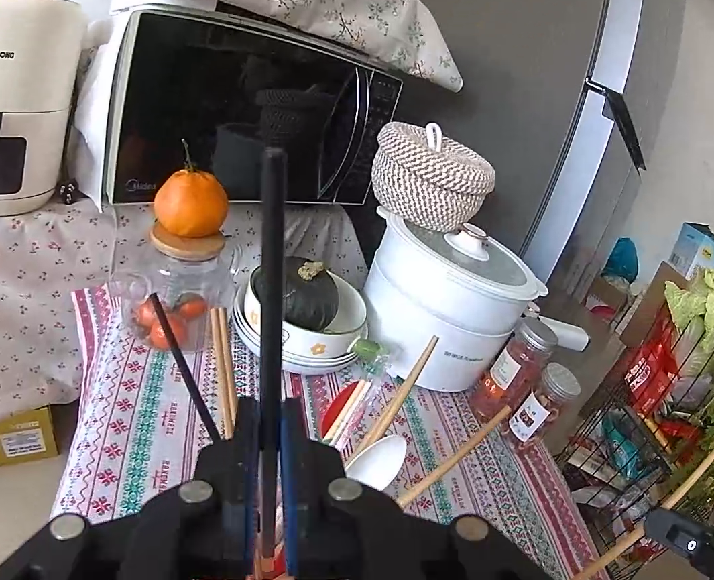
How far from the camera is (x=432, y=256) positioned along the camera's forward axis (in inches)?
18.14

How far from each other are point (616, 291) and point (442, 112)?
2.168 m

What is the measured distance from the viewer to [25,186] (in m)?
0.374

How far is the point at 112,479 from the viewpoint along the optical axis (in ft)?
0.877

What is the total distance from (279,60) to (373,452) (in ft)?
1.548

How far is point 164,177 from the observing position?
453 mm

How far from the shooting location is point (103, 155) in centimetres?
40.5

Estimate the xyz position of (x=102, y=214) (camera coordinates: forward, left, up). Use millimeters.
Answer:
(456, 326, 103)

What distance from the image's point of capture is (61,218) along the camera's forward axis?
16.55 inches

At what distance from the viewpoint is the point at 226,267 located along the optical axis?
1.512 ft

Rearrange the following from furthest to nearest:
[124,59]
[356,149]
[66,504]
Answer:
[356,149] → [124,59] → [66,504]

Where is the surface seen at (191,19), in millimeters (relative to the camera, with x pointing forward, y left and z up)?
(359, 164, 305)

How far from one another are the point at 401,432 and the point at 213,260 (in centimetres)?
28.8

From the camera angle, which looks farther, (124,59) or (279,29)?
(279,29)

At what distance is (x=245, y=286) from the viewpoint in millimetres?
476

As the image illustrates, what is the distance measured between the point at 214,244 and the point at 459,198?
0.980ft

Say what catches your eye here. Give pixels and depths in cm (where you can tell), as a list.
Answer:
- white spoon [377,461]: 22.6 cm
- microwave [247,112]: 48.8 cm
- black chopstick [271,287]

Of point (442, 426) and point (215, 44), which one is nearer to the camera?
point (215, 44)
